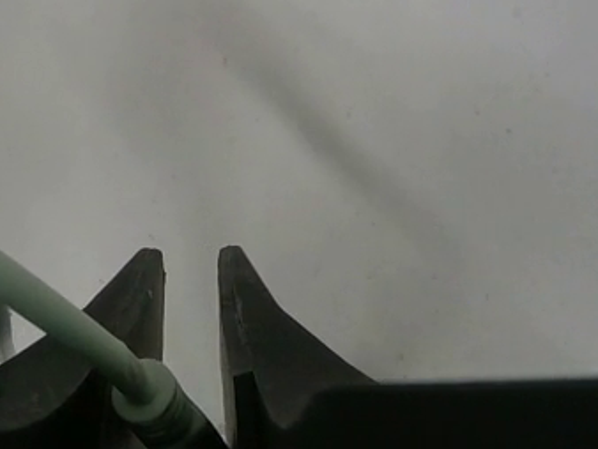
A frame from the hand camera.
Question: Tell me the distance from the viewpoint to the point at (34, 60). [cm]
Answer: That's 45.7 cm.

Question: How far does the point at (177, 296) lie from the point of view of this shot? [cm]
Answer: That's 36.3 cm.

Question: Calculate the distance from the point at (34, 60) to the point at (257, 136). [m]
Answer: Close to 0.213 m.

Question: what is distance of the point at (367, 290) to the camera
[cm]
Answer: About 29.8 cm.

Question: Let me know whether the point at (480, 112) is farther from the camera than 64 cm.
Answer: no

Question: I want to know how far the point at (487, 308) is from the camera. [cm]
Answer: The depth is 26.8 cm.

